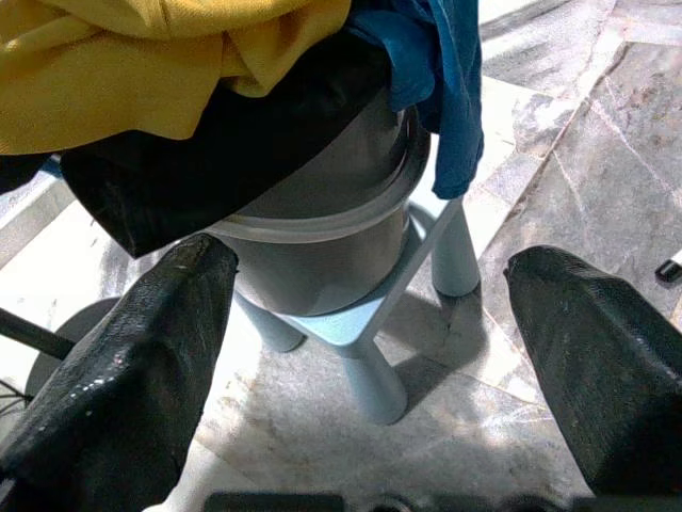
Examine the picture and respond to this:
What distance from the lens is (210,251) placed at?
3.55 inches

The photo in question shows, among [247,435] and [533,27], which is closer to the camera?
[247,435]

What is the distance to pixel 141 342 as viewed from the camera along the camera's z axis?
0.061m

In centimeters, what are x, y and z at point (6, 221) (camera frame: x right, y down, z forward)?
(-86.4, -7.6, 110.4)

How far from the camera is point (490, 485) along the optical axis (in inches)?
24.41

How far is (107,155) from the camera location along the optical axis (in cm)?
21.2

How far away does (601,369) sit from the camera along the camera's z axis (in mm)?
68

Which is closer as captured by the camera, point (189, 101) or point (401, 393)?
point (189, 101)

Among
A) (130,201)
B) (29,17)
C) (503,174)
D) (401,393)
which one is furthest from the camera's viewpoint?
(503,174)

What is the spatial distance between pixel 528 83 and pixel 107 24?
3.443 ft

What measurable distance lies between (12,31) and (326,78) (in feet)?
0.439

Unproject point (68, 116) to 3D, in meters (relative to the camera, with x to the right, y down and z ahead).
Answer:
(-0.117, -0.058, 0.184)

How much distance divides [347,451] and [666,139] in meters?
0.856

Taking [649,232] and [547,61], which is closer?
[649,232]

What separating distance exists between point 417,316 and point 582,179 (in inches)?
17.06

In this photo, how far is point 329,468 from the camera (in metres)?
0.679

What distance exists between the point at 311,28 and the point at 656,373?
20.9 centimetres

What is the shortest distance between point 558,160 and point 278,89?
0.824 metres

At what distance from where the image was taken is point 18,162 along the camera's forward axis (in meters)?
0.192

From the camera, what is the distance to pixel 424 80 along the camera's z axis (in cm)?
25.3

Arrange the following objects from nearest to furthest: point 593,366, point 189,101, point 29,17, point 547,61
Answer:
point 593,366
point 29,17
point 189,101
point 547,61

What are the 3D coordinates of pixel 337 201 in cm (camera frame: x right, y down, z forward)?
(-0.3, -3.6, 31.5)

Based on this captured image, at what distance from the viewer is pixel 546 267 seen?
8.8cm
